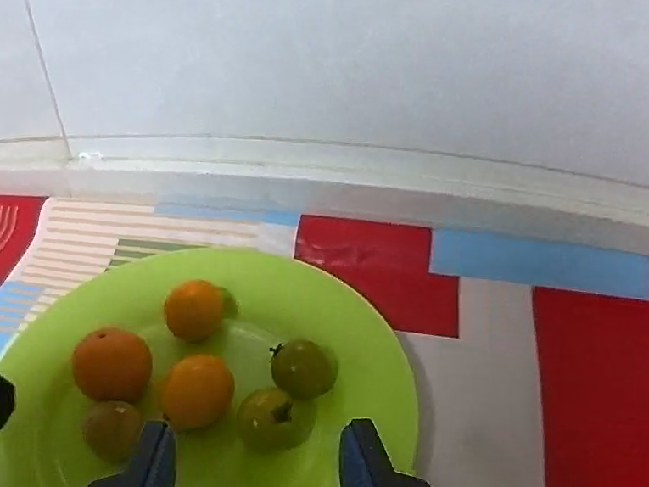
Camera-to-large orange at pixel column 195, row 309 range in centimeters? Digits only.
27.5
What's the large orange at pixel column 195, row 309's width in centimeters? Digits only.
3.3
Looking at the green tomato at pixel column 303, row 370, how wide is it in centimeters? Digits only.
3.1
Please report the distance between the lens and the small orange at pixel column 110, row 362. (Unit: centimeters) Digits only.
24.2
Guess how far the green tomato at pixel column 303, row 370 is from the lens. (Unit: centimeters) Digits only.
24.1
